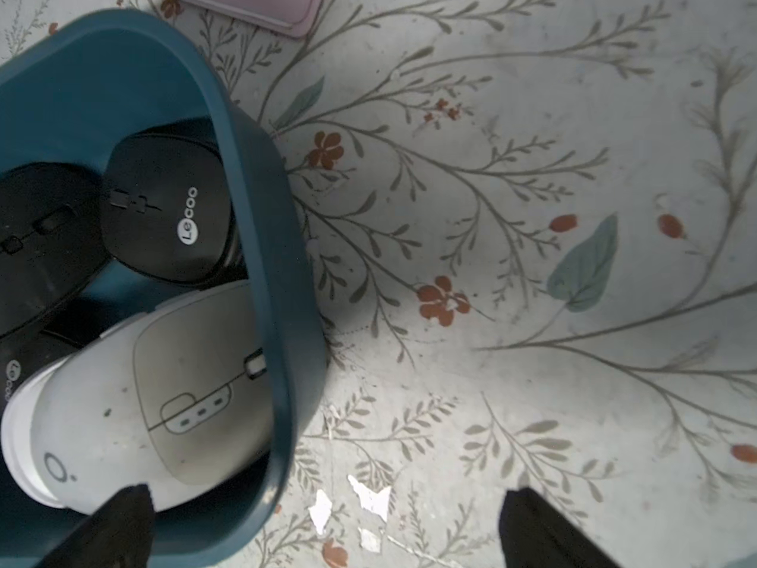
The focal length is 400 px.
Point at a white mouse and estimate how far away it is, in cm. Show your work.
Location: (151, 410)
Endpoints: (109, 330), (182, 503)
Span in pixels = √((182 - 109)² + (503 - 330)²) = 188 px
Real span ≈ 5.6 cm
Distance = focal length · real span / span in pixels = 400 · 5.6 / 188 = 11.9 cm
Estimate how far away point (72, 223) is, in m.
0.17
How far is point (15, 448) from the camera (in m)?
0.15
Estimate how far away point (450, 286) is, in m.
0.16
